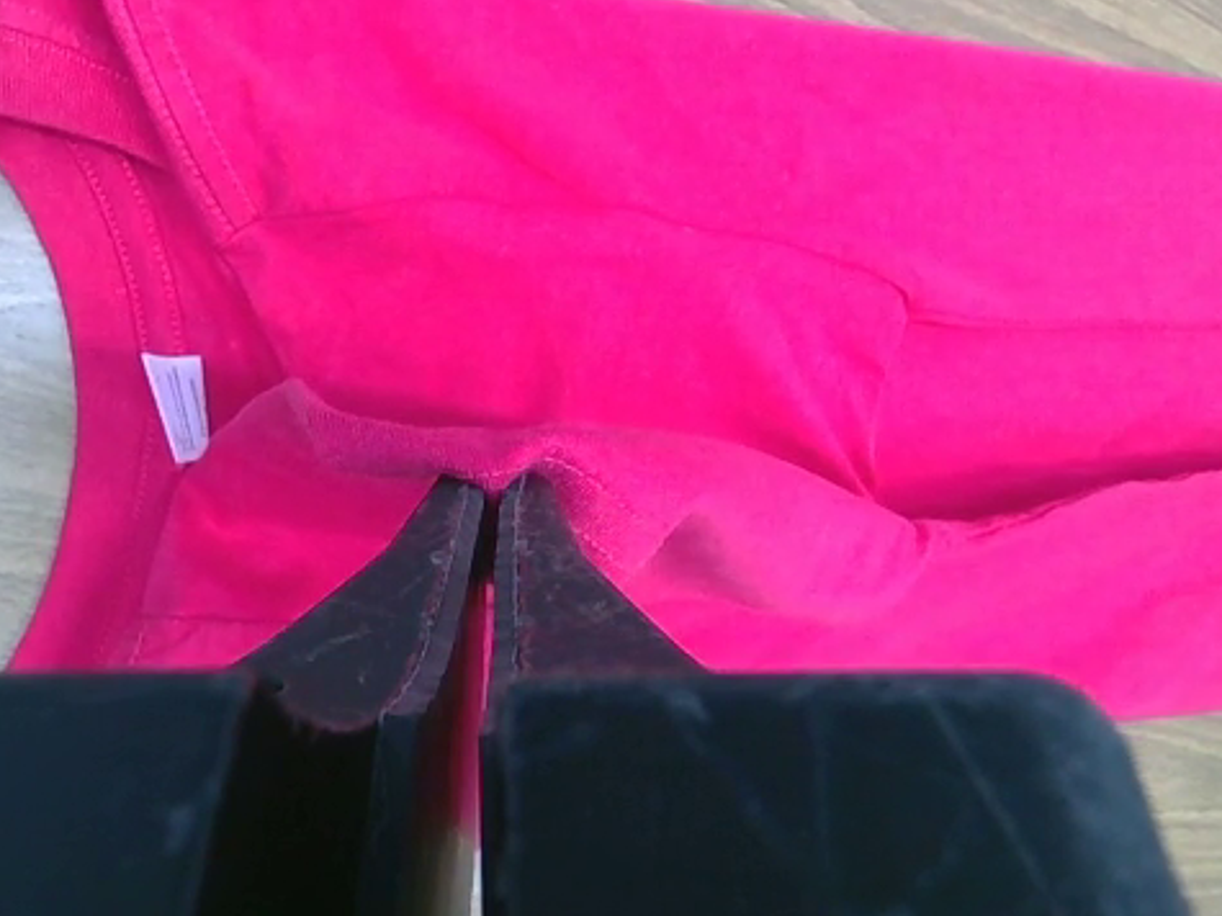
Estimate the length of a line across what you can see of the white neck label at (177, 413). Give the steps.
Real size ≈ 2.7 cm
Edges: (171, 355), (183, 463)
Size in pixels = √((183 − 171)² + (463 − 355)²) = 109 px
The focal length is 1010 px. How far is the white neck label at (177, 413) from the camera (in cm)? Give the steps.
Depth = focal length × real size / size in pixels = 1010 × 2.7 / 109 = 25.0 cm
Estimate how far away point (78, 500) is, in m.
0.25
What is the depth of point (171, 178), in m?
0.25
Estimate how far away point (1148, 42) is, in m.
0.38
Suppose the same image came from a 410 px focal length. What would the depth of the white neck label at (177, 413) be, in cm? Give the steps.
Depth = focal length × real size / size in pixels = 410 × 2.7 / 109 = 10.2 cm
